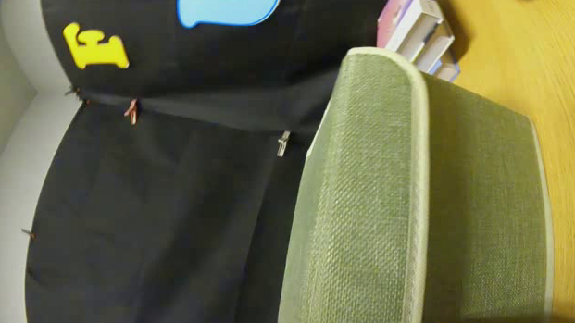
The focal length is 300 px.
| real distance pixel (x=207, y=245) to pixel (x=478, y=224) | 105.1 cm. |
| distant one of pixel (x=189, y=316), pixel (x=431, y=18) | Pixel (x=189, y=316). |
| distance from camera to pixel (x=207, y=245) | 106.2 cm. |
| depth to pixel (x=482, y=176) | 16.0 cm. |
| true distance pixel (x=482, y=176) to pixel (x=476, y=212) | 3.0 cm. |
